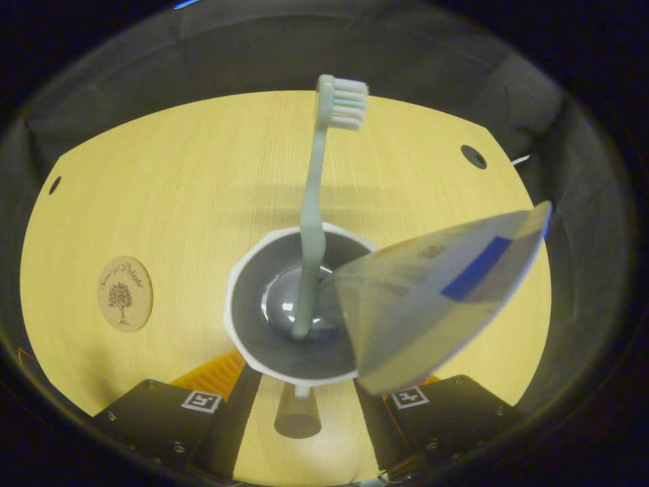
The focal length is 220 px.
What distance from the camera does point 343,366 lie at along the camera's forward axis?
0.271 feet

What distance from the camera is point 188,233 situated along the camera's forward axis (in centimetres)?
18.3

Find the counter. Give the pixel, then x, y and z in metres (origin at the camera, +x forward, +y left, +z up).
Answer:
(154, 196), at (0.191, 0.195, 0.065)

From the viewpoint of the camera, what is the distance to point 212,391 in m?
0.066

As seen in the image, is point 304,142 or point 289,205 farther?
point 304,142

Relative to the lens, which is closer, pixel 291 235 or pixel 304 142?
pixel 291 235

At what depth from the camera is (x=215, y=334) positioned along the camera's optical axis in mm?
156

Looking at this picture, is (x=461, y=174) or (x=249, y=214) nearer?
(x=249, y=214)

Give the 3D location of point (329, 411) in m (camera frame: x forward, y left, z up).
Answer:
(0.141, -0.010, -0.171)

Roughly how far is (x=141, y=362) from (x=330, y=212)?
0.269 meters

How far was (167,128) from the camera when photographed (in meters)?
0.232

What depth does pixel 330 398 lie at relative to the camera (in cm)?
14.6

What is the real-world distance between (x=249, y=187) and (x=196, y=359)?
19.9cm

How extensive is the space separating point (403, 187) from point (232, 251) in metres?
0.194

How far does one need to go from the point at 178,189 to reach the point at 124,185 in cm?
10.8

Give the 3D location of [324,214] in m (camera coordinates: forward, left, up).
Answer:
(0.205, 0.000, 0.031)

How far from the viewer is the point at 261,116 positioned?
0.251 meters

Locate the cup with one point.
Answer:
(256, 323)

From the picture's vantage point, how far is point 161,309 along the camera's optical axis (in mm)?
155
